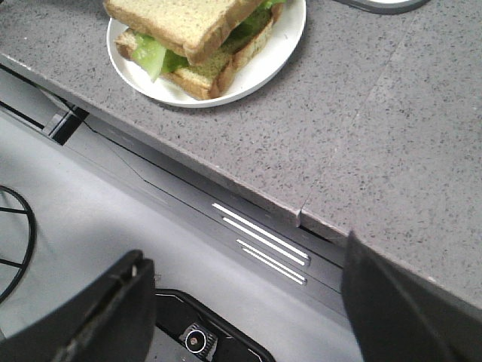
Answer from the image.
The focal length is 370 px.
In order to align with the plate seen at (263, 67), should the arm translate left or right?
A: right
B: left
A: right

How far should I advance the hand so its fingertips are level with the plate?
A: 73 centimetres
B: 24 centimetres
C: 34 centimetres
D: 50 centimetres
B: 24 centimetres

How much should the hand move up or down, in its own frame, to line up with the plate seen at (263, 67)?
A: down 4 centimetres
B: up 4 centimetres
B: up 4 centimetres

